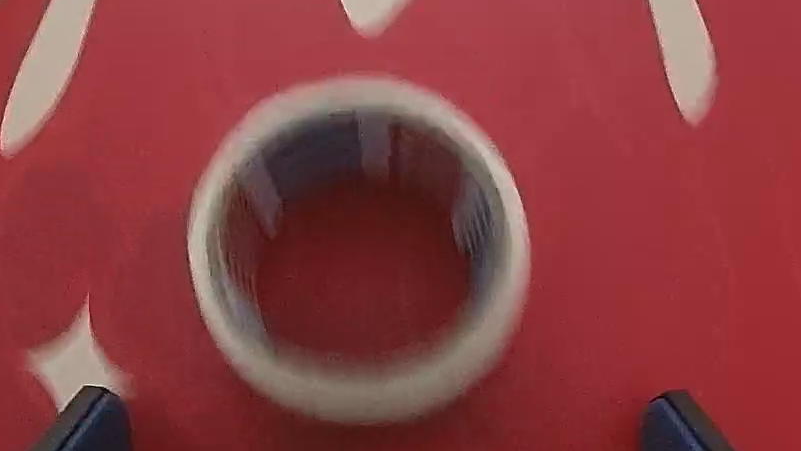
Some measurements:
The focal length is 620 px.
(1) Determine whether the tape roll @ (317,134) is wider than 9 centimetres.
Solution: Nope
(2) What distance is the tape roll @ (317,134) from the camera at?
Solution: Close to 10.4 centimetres.
